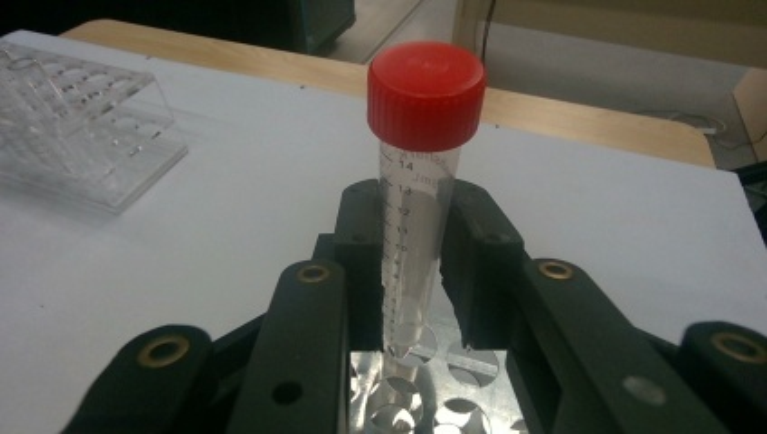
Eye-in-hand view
width across the red cap at pixel [427, 78]: 0.7 inches.
the red cap at pixel [427, 78] camera range: 2.4 inches.
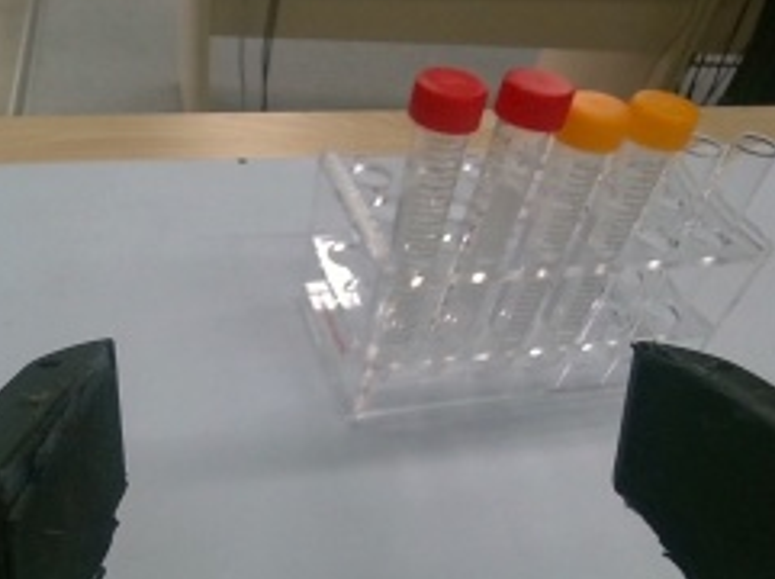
width across the orange cap at pixel [590, 133]: 0.7 inches.
the orange cap at pixel [590, 133] camera range: 8.1 inches.
